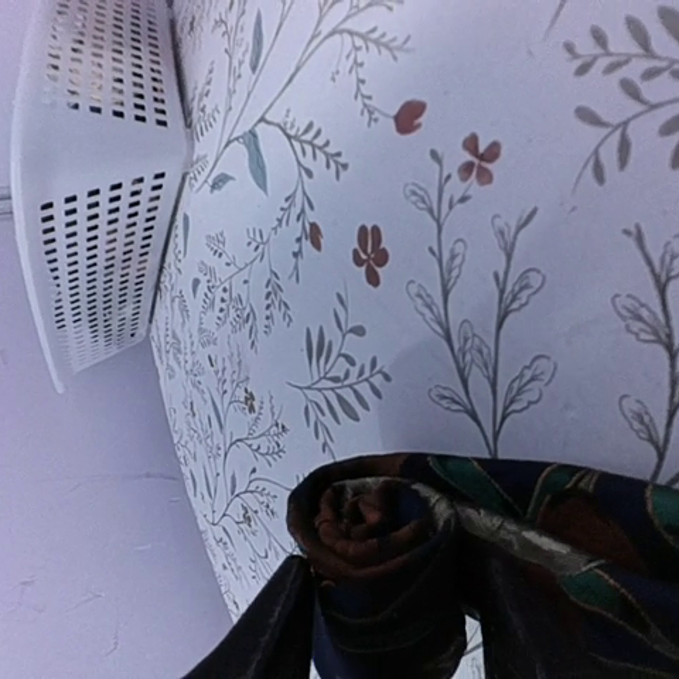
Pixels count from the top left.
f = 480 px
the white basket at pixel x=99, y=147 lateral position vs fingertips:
left by 157 mm
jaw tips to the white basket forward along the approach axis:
168 mm
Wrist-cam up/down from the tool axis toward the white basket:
up
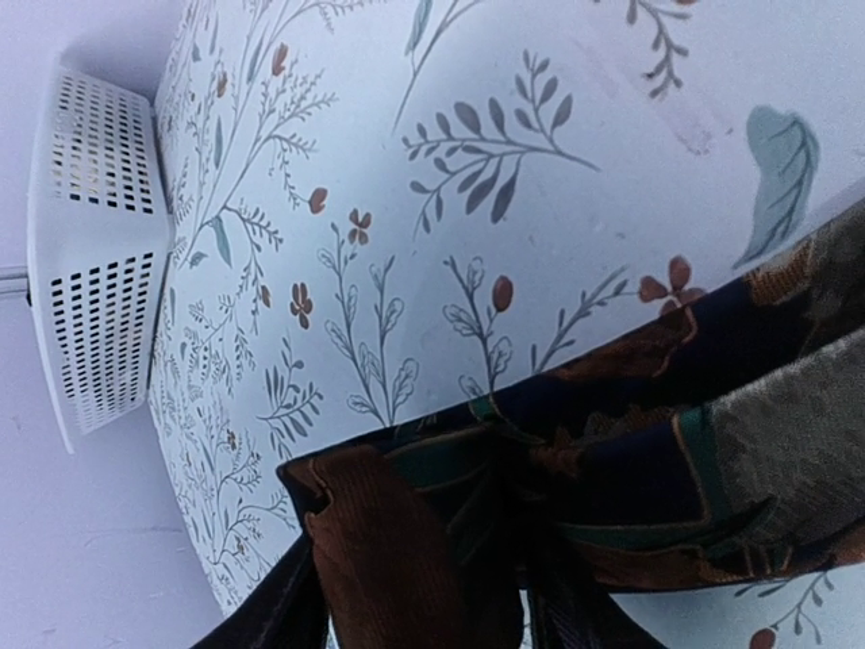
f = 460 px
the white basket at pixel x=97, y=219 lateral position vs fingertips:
left by 212 mm
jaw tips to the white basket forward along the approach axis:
178 mm
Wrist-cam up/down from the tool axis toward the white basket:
up
